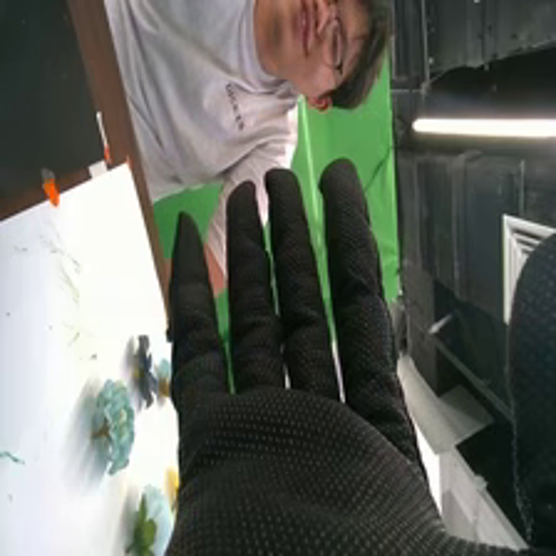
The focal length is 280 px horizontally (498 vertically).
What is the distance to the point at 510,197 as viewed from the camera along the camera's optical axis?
61.51 inches

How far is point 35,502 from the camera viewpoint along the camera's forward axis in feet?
0.550

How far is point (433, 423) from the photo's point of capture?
2.668m

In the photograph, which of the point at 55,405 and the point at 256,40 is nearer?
the point at 55,405

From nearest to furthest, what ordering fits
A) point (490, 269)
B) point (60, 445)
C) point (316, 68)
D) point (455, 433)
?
1. point (60, 445)
2. point (316, 68)
3. point (490, 269)
4. point (455, 433)

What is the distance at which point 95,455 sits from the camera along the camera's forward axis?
22.9cm

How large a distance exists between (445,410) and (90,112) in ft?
10.105

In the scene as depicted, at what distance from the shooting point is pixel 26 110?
0.729ft

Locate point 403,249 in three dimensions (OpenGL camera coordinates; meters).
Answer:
(1.086, 0.131, -2.479)

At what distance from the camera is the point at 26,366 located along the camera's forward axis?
179mm

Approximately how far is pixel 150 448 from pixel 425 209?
226.8 cm

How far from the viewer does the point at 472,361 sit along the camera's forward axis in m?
2.283

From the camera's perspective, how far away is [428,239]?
2.182 m

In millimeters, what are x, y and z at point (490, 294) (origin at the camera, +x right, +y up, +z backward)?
(1334, -66, -1771)

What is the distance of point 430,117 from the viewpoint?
6.412 ft

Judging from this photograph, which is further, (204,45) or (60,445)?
(204,45)

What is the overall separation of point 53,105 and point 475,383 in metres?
2.703

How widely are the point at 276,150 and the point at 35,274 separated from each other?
0.567 m

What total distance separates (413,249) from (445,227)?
14.29 inches

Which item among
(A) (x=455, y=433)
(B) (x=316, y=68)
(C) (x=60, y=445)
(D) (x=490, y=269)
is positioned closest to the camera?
(C) (x=60, y=445)

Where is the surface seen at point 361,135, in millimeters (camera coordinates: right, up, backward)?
(369, 363, -1285)

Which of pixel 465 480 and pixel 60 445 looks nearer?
pixel 60 445

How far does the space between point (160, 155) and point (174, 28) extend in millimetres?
173
